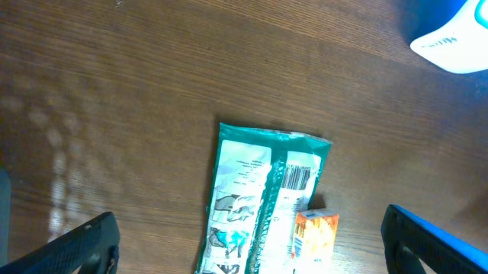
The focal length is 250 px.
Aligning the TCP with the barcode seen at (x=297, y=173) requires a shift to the right.
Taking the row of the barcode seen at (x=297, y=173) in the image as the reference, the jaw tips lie below it.
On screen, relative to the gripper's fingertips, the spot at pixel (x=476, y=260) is lower.
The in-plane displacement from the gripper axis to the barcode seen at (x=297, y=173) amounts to 65 mm to the right and 103 mm down.
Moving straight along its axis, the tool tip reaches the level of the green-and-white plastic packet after 183 mm.
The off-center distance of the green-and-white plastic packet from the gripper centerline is 30 mm to the right.
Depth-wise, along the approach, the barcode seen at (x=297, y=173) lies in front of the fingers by 186 mm.
